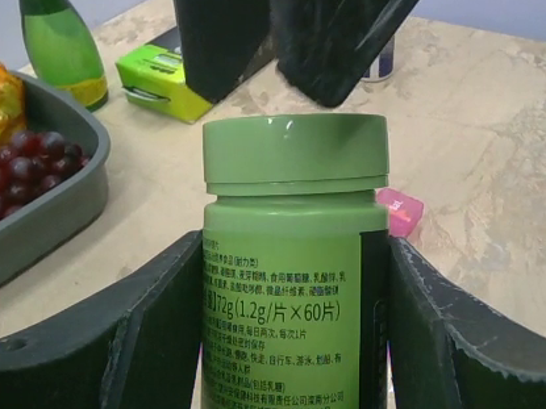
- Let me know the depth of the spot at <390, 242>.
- Roughly 13.5 centimetres
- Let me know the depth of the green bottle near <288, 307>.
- Roughly 11.5 centimetres
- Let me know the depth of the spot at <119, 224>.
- Roughly 46.2 centimetres
